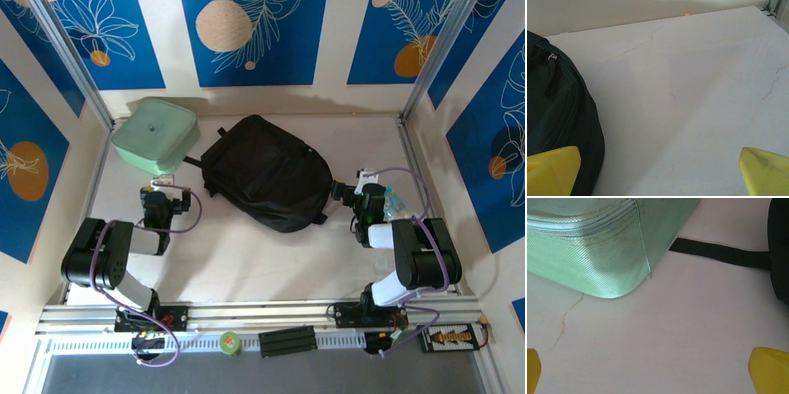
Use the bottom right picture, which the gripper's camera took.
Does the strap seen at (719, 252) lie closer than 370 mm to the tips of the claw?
yes
